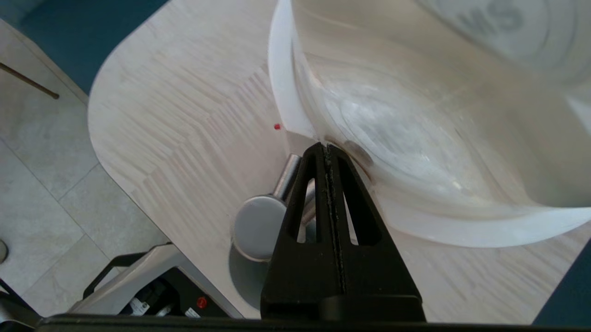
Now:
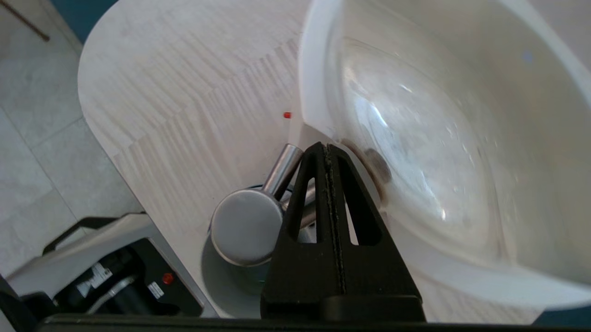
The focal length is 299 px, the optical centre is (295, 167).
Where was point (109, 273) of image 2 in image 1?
[146, 306]
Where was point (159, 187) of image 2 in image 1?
[177, 214]
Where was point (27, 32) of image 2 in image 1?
[39, 94]
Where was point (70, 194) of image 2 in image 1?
[100, 237]
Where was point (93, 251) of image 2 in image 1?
[129, 286]
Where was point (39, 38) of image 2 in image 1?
[49, 97]
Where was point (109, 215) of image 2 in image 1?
[138, 250]
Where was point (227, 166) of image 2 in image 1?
[235, 183]
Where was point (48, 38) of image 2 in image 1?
[57, 96]
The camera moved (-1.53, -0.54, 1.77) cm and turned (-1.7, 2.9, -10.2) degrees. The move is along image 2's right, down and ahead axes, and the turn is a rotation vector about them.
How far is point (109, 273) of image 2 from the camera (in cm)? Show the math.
In image 1: (146, 306)
Lens distortion: small
With the camera's turn undone = (146, 306) rotated by (1.7, -2.9, 10.2) degrees = (106, 269)
Disparity in y = 269 - 273 = -4 px, too small to triangulate
Estimated depth: about 84.7 cm
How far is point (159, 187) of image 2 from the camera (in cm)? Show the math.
In image 1: (177, 214)
Lens distortion: small
With the camera's turn undone = (177, 214) rotated by (1.7, -2.9, 10.2) degrees = (154, 183)
Disparity in x = 154 - 159 = -5 px, too small to triangulate
Estimated depth: about 35.5 cm
